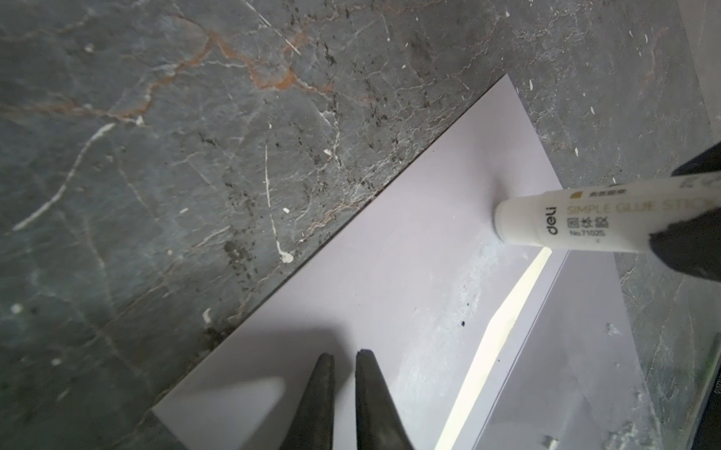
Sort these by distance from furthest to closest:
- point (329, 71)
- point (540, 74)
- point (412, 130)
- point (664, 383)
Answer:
point (664, 383) > point (540, 74) > point (412, 130) > point (329, 71)

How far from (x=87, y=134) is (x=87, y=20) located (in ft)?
0.102

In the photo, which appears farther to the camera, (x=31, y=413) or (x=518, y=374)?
(x=518, y=374)

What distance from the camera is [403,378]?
0.115 m

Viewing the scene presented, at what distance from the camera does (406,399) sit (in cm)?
11.5

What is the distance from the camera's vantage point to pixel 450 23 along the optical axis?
151 millimetres

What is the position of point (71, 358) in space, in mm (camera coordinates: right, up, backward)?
(-71, -31, -66)

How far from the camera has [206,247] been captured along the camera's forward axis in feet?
0.272

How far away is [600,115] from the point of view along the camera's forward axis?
0.781 feet

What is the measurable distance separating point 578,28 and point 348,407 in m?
0.311

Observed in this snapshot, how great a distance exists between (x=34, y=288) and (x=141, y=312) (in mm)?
23

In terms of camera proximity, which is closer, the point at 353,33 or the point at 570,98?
the point at 353,33

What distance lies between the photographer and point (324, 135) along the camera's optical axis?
10.7 cm

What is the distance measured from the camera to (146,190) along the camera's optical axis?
0.076m

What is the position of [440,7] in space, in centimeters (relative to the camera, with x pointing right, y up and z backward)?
(4.2, 10.9, -14.8)

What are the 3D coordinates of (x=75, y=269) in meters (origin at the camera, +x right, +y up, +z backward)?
(-0.073, -0.011, -0.068)

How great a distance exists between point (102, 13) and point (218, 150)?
46mm

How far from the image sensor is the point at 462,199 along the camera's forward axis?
0.141 meters

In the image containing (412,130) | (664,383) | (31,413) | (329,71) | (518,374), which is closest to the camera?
(31,413)

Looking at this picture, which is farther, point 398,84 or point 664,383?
point 664,383

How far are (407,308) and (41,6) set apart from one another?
14.5 centimetres

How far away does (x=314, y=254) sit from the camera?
0.330 ft

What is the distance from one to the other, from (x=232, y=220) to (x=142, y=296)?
0.030m
